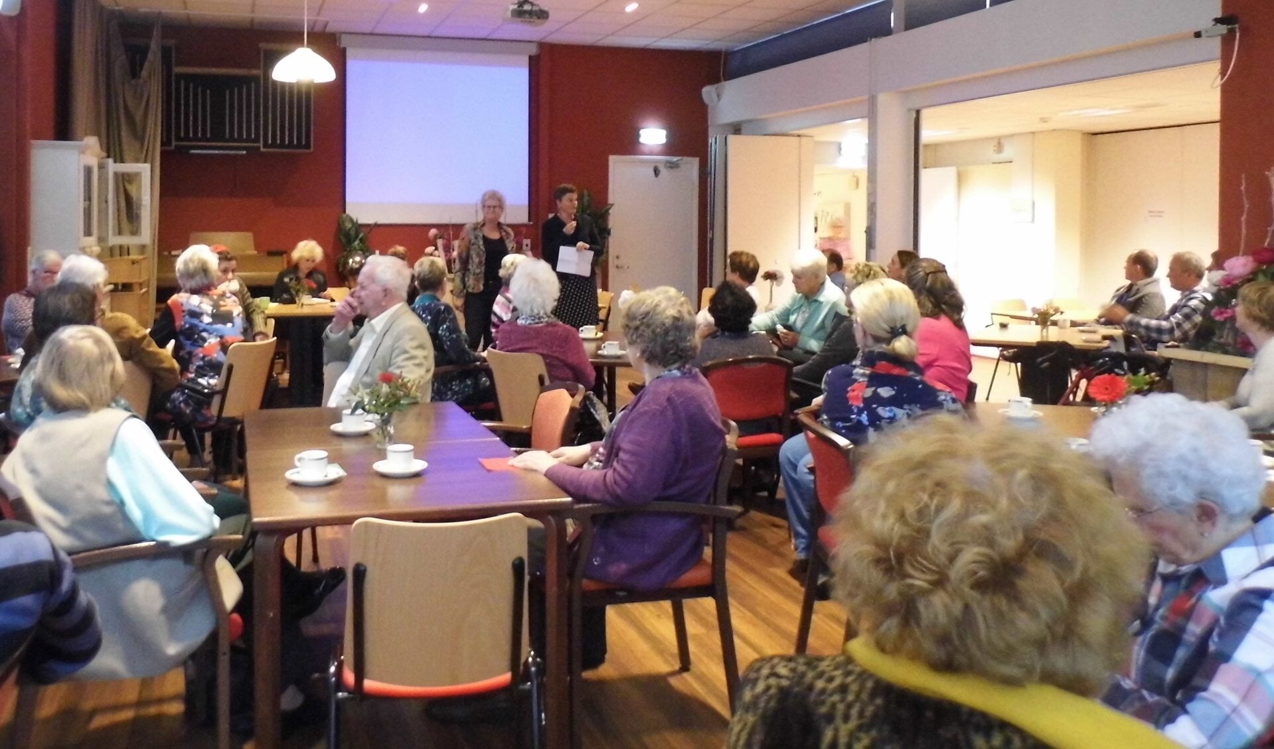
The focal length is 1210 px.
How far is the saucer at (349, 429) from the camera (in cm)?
408.2
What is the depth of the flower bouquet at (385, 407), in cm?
379.1
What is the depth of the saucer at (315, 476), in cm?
328.5
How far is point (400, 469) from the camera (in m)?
3.377
